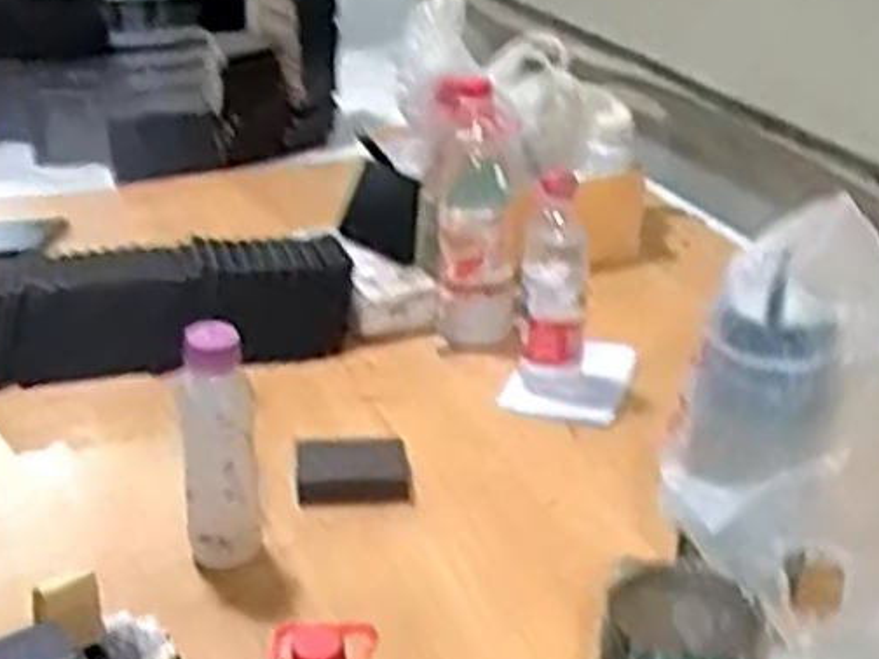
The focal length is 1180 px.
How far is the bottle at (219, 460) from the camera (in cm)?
91.8
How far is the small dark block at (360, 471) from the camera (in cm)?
105.4
